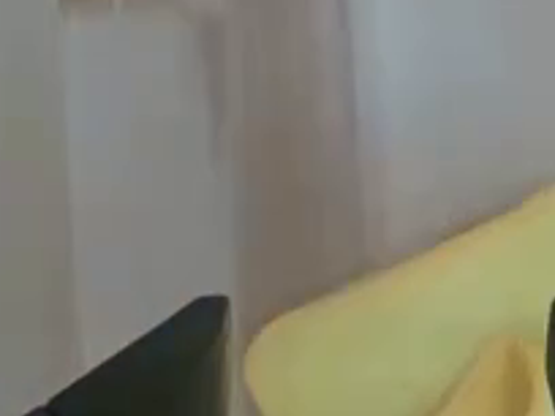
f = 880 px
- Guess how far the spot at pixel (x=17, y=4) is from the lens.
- Approximately 246 mm
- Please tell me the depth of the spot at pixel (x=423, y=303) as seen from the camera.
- Approximately 258 mm
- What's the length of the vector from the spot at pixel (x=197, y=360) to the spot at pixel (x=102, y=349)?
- Approximately 173 mm
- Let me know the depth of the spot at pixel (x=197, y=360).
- Approximately 86 mm
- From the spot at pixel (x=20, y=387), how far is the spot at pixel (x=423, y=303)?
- Approximately 116 mm
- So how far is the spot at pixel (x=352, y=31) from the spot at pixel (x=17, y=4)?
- Approximately 94 mm
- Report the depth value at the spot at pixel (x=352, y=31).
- Approximately 255 mm
